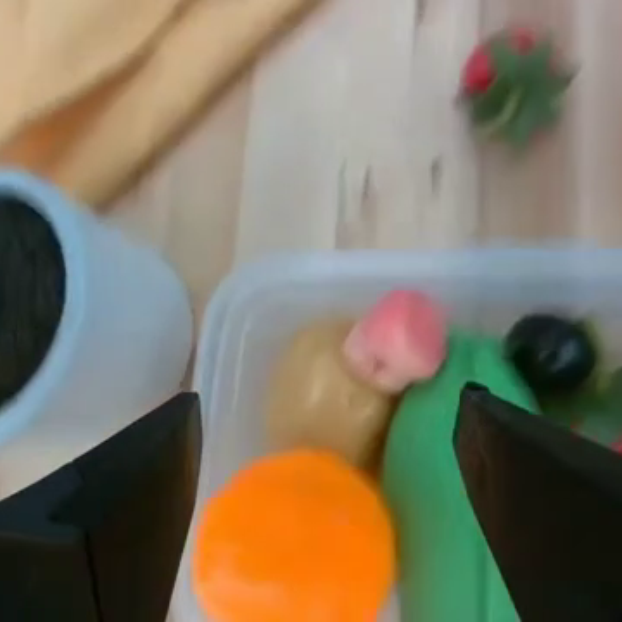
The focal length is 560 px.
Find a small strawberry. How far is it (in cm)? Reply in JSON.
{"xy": [517, 76], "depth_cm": 18.5}
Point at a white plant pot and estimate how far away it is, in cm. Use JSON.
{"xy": [111, 372], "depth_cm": 18.6}
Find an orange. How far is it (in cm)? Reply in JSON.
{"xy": [294, 533], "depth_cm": 13.2}
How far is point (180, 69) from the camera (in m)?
0.253
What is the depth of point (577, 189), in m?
0.197
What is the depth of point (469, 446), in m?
0.098
